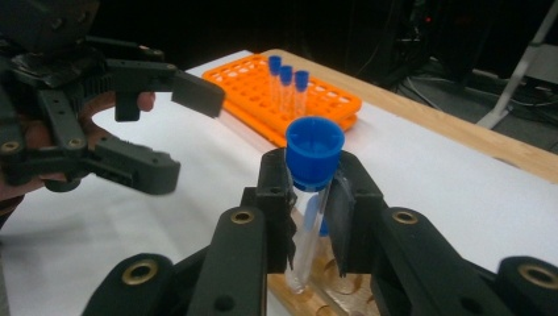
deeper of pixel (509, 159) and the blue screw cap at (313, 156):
pixel (509, 159)
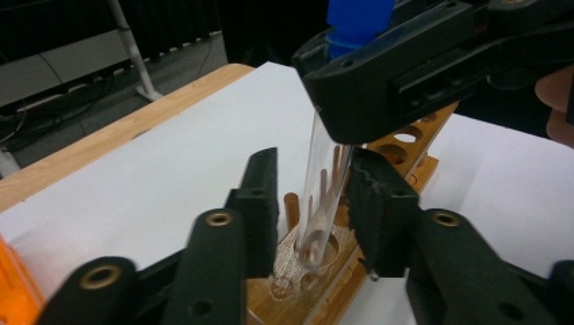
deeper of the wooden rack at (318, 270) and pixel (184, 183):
pixel (184, 183)
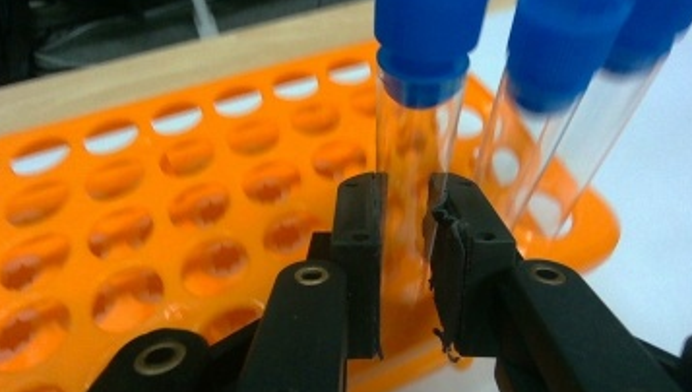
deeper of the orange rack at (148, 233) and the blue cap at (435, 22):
orange rack
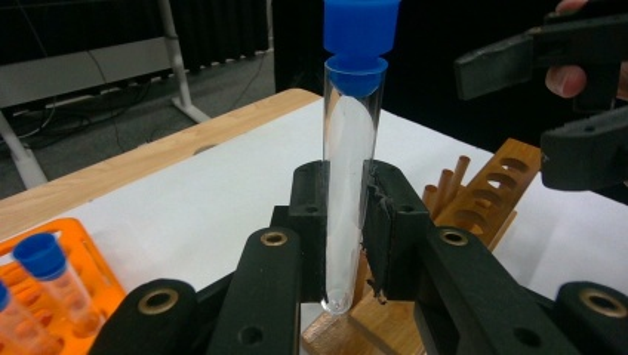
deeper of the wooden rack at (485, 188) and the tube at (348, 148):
wooden rack
